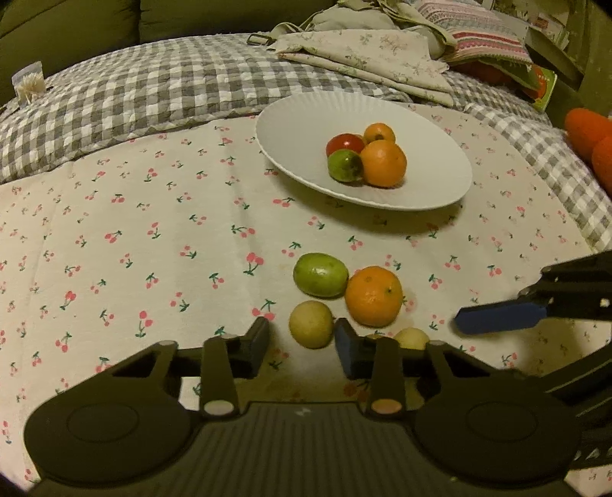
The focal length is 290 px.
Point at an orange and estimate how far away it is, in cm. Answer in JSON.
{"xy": [374, 296], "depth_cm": 16.0}
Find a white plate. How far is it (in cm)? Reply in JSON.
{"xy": [298, 114], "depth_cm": 28.4}
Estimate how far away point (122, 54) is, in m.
0.443
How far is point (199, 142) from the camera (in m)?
0.283
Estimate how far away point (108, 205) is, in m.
0.221
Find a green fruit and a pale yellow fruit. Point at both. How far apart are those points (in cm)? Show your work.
Green fruit: at (320, 275), depth ~ 17.4 cm
Pale yellow fruit: at (311, 324), depth ~ 15.4 cm
Offset in the image plane ~ 2.7 cm
Depth offset = 17.4 - 15.4 = 2.0 cm
Total distance = sqrt(offset in the image plane**2 + depth offset**2) = sqrt(2.7**2 + 2.0**2) = 3.4 cm
